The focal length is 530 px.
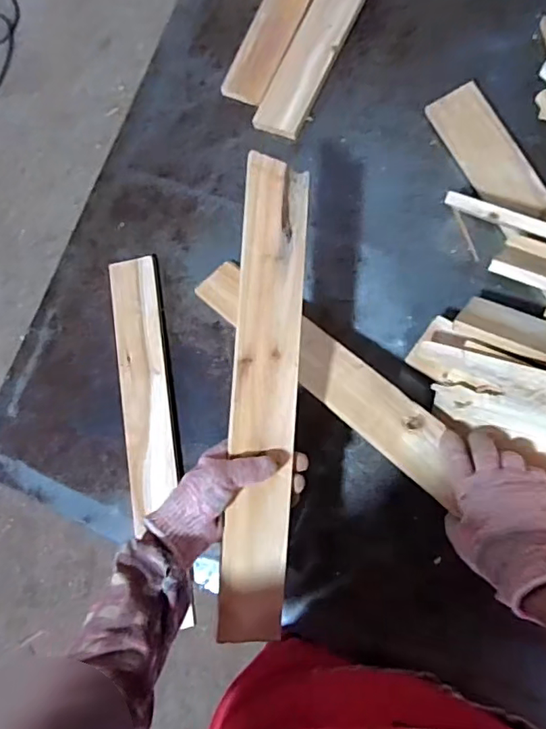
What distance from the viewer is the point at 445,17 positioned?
0.820m

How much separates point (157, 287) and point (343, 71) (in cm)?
40.8

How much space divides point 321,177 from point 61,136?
1143 millimetres

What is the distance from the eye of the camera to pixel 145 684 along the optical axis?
1.320ft

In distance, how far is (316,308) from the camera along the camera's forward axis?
0.736 meters

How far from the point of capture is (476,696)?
0.589 meters

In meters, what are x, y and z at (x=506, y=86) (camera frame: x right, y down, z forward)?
(0.314, -0.371, 0.757)

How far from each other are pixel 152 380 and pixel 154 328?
77mm

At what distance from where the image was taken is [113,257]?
80.6cm

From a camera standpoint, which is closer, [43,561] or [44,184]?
[43,561]

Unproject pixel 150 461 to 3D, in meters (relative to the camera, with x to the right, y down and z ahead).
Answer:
(-0.169, 0.134, 0.723)

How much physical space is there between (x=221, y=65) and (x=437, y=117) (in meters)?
0.340

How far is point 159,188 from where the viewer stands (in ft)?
2.663

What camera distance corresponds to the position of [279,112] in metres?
0.793

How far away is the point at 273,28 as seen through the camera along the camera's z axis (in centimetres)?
81.6

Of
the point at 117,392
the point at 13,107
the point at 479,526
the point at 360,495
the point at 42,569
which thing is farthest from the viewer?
the point at 13,107

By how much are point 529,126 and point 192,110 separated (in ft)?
1.555

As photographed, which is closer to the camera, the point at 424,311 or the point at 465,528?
the point at 465,528

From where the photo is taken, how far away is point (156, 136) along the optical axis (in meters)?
0.826

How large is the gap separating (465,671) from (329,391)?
1.186 ft

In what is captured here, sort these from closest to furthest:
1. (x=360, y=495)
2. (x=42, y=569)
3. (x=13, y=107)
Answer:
(x=360, y=495)
(x=42, y=569)
(x=13, y=107)

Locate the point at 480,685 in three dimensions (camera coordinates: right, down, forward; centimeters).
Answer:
(23.8, 36.8, 58.9)

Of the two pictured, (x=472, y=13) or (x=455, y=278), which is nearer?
(x=455, y=278)
